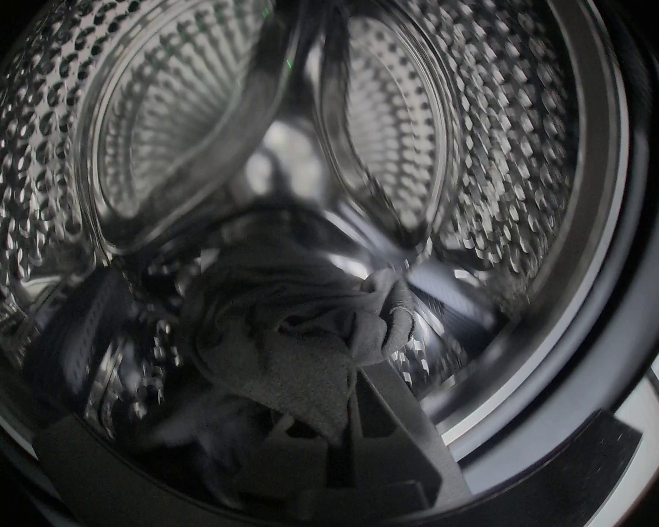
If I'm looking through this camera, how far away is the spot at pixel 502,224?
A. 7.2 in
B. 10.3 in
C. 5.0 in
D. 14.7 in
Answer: A
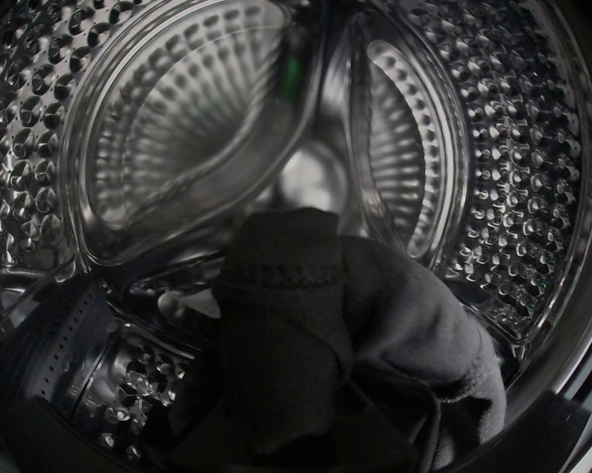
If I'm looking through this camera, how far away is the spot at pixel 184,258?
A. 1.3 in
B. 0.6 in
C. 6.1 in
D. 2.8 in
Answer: C
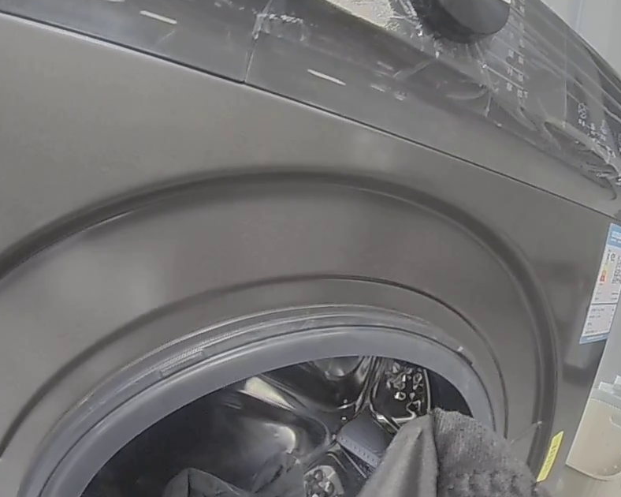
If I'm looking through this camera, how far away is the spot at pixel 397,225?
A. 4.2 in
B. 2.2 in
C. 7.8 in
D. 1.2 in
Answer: C
